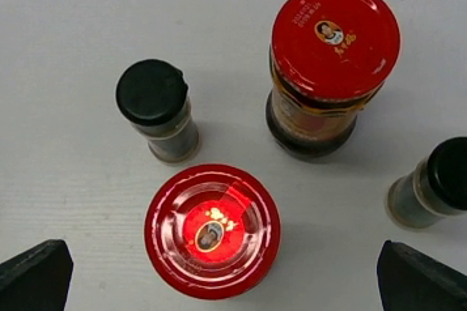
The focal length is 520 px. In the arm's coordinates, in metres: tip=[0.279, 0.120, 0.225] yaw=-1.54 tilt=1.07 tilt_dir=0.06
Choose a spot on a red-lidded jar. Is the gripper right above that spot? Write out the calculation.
Red-lidded jar: at (212, 231)
Where the gripper would land: (234, 266)
Offset right in the image ≈ -0.010 m
Offset up in the image ≈ 0.016 m
Image right, in the arm's axes = (cos(yaw), sin(yaw)) = (cos(-1.54), sin(-1.54)) = (0.031, -1.000)
Image up, in the arm's axes = (-sin(yaw), cos(yaw)) = (1.000, 0.031)
Move = offset right × image right + offset up × image up = -0.010 × (0.031, -1.000) + 0.016 × (1.000, 0.031) = (0.016, 0.010) m
New position = tip + move = (0.279, 0.120) + (0.016, 0.010) = (0.295, 0.130) m
Distance to move = √(0.016² + 0.010²) = 0.019 m
Lined up (within 0.02 m)? 0.019 < 0.02, so yes
